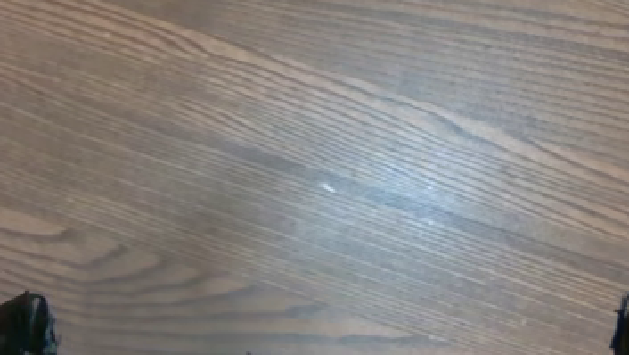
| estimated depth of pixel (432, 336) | 42.0 cm. |
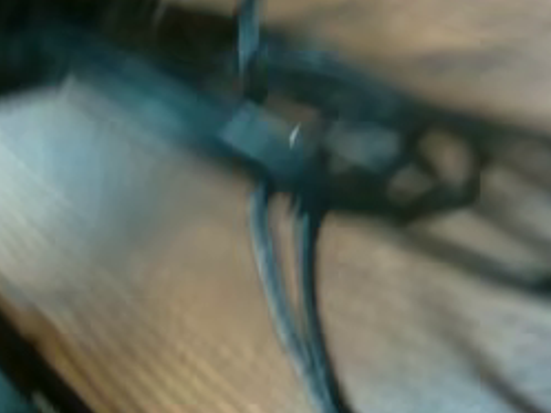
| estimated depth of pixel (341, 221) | 23.5 cm. |
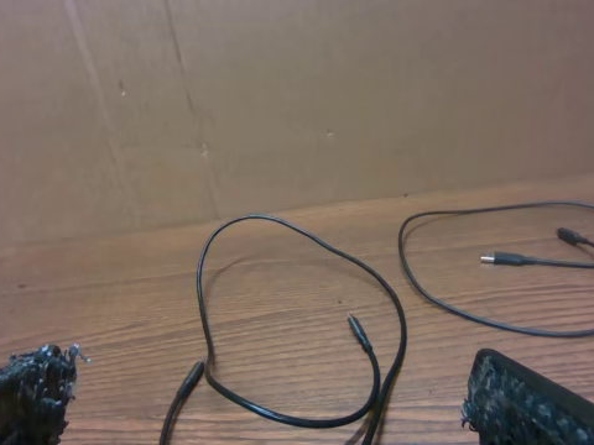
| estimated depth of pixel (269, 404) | 31.3 cm. |
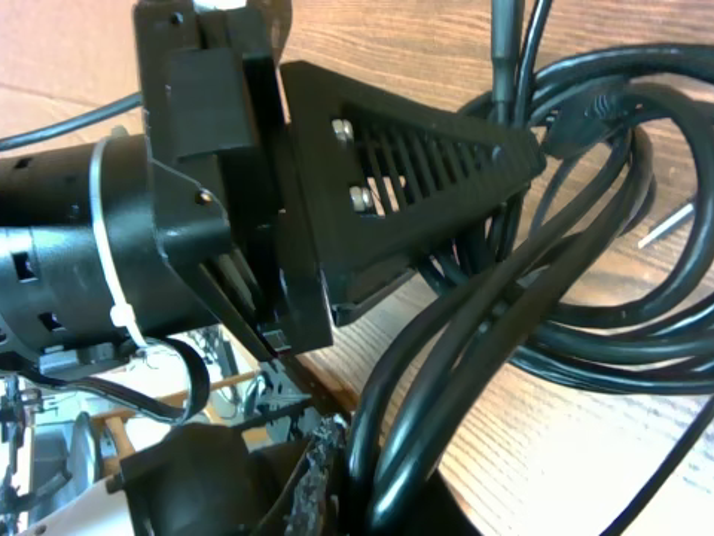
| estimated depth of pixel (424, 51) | 34.2 cm. |
